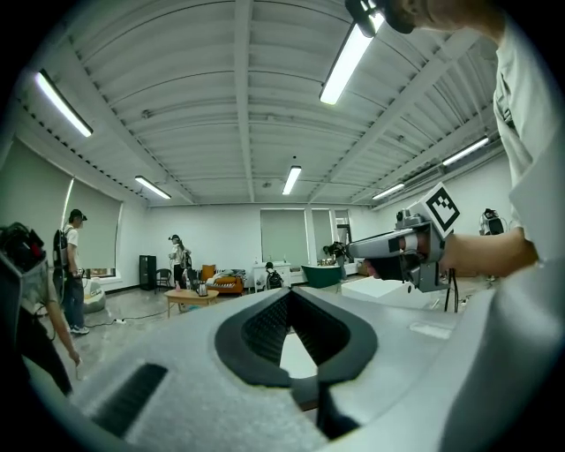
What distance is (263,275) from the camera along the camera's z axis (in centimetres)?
341.1

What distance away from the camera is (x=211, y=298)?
6.101 feet

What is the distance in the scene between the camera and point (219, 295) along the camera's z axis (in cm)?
311.0

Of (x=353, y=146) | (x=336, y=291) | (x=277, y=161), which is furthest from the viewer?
(x=336, y=291)

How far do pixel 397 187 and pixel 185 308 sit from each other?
5.91m

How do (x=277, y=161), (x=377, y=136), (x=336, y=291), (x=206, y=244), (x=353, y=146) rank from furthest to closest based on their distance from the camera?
1. (x=206, y=244)
2. (x=336, y=291)
3. (x=277, y=161)
4. (x=353, y=146)
5. (x=377, y=136)

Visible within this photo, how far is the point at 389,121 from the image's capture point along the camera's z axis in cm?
128.9

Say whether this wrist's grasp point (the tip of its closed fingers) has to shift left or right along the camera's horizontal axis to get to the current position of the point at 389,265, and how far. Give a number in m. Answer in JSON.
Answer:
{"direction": "right", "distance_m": 0.181}

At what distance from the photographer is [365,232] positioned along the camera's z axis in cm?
477.7

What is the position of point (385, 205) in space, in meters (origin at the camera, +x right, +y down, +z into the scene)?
(3.725, -0.645, 4.259)

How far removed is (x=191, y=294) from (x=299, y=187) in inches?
143.73

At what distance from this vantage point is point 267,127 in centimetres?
173.6

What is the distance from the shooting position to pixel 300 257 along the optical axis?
173.02 inches

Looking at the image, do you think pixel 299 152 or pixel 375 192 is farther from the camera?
pixel 375 192

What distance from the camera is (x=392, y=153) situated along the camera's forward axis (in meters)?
2.18

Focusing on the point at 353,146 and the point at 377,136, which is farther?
the point at 353,146

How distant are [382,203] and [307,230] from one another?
3.11 m

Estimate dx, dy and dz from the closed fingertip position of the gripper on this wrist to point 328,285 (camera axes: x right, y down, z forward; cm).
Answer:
(128.0, 179.9, 349.3)

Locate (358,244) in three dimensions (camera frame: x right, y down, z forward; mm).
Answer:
(120, 36, 199)

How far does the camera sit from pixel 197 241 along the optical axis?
372.3 cm

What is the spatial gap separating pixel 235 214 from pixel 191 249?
1.79m

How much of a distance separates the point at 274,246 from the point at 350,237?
9.617 ft

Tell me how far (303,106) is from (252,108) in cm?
66.2

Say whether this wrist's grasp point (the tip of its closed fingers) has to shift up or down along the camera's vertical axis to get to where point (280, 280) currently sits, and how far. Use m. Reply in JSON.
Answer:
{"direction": "down", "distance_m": 1.146}

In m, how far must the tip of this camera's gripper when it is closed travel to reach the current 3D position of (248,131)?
2.13

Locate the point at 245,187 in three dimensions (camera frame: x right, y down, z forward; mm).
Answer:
(-1083, -974, 3560)

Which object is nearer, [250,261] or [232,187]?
[232,187]
